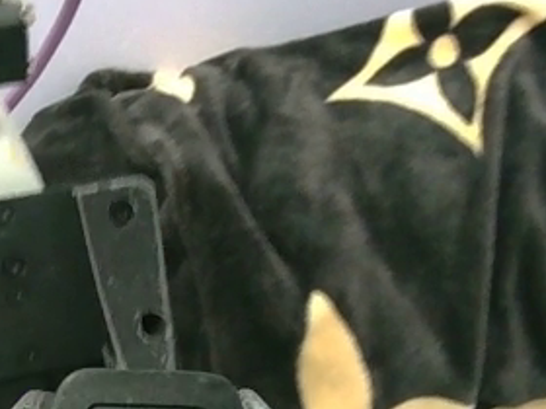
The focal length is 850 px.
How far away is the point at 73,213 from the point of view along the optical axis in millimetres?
226

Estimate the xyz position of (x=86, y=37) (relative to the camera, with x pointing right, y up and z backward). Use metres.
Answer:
(-0.149, 0.131, -0.675)

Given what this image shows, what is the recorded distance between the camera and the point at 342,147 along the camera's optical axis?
0.539 metres

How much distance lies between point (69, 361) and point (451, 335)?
320 mm

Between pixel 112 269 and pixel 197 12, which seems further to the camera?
pixel 197 12

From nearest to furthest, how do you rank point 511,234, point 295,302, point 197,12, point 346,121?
point 295,302 < point 511,234 < point 346,121 < point 197,12

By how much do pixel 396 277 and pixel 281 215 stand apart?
76mm

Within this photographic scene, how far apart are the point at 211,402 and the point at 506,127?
0.452 meters

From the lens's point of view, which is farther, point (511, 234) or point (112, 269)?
point (511, 234)

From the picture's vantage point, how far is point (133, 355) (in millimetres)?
210

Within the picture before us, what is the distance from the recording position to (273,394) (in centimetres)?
47.6

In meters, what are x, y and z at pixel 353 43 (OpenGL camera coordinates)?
(0.051, 0.105, -0.591)

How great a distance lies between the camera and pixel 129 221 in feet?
0.739

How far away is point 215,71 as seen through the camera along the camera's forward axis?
61.5cm

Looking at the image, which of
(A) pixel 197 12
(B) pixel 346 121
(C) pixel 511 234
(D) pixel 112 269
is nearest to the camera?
(D) pixel 112 269

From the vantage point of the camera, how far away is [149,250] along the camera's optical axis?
22.2 centimetres

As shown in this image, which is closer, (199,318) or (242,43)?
(199,318)

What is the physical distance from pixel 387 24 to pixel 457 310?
0.200 m

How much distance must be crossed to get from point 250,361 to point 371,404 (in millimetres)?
72

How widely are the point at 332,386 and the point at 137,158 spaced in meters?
0.193

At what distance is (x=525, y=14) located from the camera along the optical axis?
1.872 ft

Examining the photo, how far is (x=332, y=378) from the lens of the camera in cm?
47.3

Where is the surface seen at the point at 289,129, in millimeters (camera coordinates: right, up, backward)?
(8, 45, -542)
